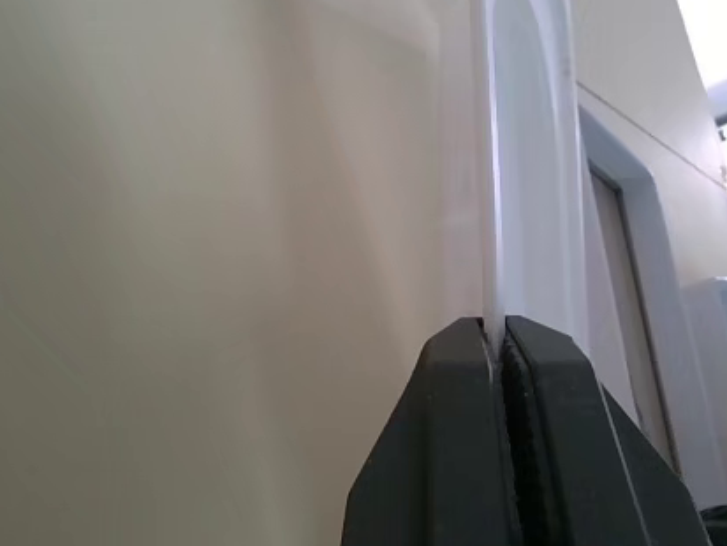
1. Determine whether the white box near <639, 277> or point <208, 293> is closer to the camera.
point <208, 293>
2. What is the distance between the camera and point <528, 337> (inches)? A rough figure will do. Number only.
3
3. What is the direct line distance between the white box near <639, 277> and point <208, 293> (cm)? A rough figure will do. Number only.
27
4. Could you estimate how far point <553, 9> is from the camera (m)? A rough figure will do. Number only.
0.19
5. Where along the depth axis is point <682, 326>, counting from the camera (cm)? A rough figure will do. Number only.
34
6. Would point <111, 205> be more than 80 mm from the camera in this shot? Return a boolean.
true
